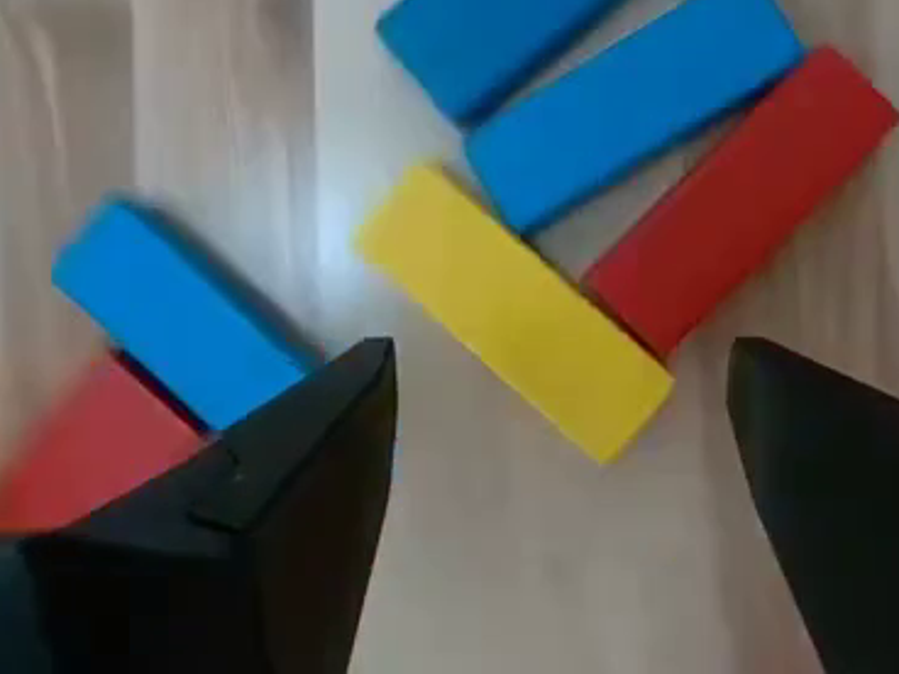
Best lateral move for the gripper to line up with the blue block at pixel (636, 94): right.
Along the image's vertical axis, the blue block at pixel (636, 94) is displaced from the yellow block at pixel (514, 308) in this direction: up.
